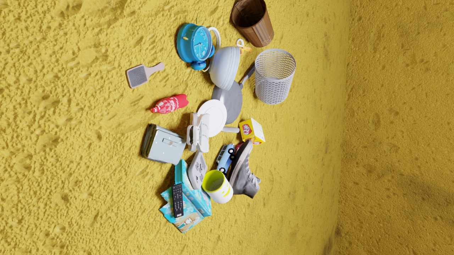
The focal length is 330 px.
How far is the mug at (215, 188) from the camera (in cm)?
111.8
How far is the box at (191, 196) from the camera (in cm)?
103.9
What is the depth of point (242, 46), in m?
1.274
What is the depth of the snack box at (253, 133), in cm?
133.7
